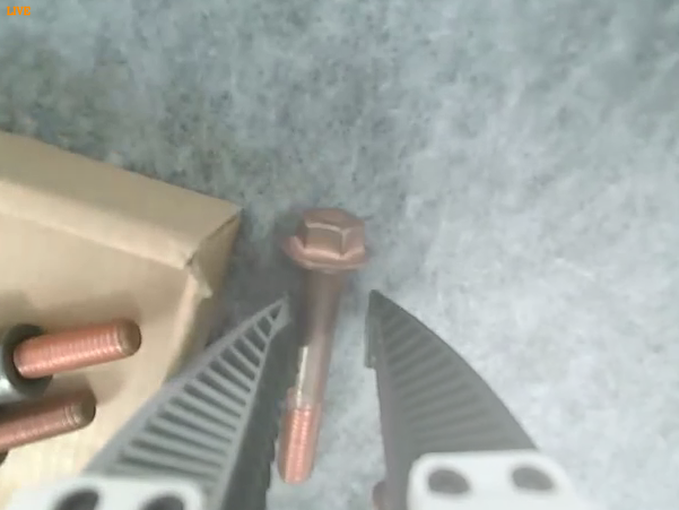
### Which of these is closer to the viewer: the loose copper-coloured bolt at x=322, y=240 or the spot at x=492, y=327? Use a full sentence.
Looking at the loose copper-coloured bolt at x=322, y=240 and the spot at x=492, y=327, the camera sits closer to the loose copper-coloured bolt at x=322, y=240.

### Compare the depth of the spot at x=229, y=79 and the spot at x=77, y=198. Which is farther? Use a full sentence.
For the spot at x=229, y=79 versus the spot at x=77, y=198, the deeper object is the spot at x=229, y=79.

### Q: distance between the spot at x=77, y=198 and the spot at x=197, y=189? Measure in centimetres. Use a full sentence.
The spot at x=77, y=198 and the spot at x=197, y=189 sit about 3.5 centimetres from each other.

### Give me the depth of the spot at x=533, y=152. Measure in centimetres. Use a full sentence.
The spot at x=533, y=152 lies at roughly 11.8 centimetres from the camera.

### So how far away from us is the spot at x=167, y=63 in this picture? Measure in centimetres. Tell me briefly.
The camera depth at the spot at x=167, y=63 is 11.9 centimetres.

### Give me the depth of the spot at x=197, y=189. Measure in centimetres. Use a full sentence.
The spot at x=197, y=189 lies at roughly 12.7 centimetres from the camera.

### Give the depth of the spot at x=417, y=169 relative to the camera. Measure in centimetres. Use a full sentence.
The spot at x=417, y=169 appears at a camera distance of 12.1 centimetres.

